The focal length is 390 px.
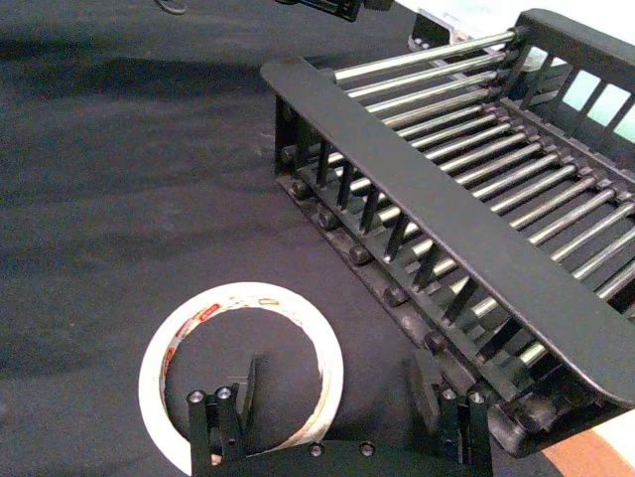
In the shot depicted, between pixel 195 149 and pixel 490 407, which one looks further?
pixel 195 149

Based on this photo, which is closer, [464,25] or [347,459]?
[347,459]

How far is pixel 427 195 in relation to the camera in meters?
0.151

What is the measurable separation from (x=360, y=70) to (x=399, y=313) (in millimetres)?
150

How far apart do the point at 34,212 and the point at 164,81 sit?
17.9cm

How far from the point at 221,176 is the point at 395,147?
0.150m

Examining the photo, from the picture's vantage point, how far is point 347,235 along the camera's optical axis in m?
0.242

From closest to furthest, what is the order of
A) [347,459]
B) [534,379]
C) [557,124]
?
[347,459] → [534,379] → [557,124]

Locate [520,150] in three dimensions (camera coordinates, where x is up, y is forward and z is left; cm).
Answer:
(7.5, 31.0, -16.0)

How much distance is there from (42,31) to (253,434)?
46.9 centimetres

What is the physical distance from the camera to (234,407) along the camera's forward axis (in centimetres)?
15.0

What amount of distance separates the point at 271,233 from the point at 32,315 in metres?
0.133

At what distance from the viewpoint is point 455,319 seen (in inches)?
7.43

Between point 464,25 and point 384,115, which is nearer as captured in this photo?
point 384,115

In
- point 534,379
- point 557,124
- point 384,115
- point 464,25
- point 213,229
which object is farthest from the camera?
point 464,25

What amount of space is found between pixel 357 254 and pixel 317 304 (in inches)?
1.41

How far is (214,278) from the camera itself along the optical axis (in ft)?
0.726

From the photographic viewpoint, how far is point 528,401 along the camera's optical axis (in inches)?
6.16

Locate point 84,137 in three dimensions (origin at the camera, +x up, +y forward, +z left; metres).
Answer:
(0.081, 0.296, 0.179)

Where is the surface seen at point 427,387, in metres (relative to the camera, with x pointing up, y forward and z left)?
(-0.059, 0.161, -0.044)

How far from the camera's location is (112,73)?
1.191 feet

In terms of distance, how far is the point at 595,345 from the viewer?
11.3cm

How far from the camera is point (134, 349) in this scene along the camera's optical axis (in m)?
0.189
